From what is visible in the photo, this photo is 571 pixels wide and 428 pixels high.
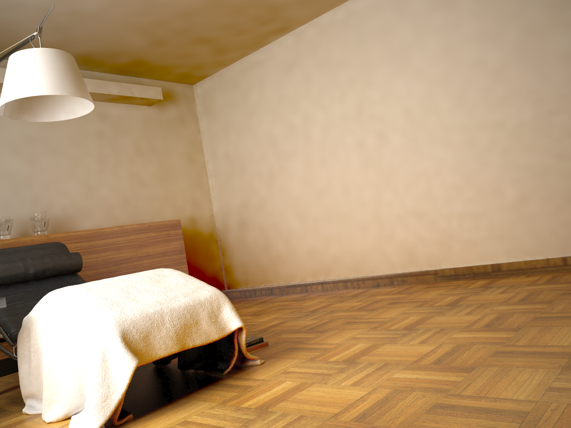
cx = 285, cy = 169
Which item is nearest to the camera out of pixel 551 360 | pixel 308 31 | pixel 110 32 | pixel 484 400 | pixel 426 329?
pixel 484 400

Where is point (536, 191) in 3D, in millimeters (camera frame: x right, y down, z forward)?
(1705, 148, 3343)

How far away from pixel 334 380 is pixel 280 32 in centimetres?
358

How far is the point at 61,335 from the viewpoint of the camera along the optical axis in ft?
6.54

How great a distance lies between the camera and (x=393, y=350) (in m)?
2.09

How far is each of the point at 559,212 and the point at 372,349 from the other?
1856 mm

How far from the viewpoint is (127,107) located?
16.5 feet

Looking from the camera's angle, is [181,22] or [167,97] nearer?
[181,22]

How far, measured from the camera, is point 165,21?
13.4ft

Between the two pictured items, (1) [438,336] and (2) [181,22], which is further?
(2) [181,22]

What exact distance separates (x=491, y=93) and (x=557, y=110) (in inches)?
17.8

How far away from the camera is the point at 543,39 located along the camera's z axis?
3.30 metres

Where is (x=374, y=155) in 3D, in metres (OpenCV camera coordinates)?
(0.76, -0.12, 4.17)

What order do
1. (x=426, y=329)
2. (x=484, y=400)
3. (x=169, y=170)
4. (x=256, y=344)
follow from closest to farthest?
(x=484, y=400) < (x=426, y=329) < (x=256, y=344) < (x=169, y=170)

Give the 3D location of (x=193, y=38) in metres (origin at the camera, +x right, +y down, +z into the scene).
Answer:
(-0.84, -1.20, 4.51)

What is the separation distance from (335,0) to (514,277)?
2.64 meters

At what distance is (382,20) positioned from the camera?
4096 mm

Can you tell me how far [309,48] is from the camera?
4610mm

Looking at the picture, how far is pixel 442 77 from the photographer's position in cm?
377

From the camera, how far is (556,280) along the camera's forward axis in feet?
9.89

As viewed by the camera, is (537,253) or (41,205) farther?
(41,205)

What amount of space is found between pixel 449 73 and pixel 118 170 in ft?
10.3

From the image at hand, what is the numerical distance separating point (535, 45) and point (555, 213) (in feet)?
3.72
